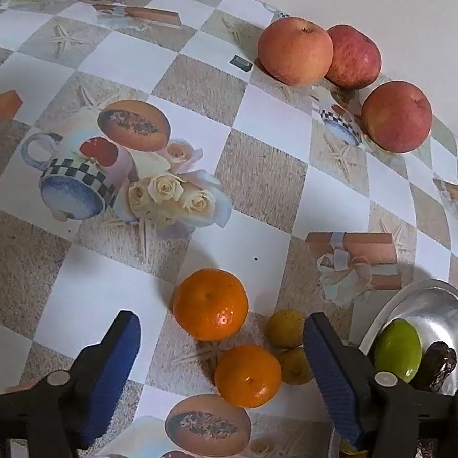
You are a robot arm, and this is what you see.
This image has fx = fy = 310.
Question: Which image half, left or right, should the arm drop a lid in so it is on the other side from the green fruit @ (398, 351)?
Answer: left

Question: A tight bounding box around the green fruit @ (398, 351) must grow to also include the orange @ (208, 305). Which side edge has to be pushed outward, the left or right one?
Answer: left

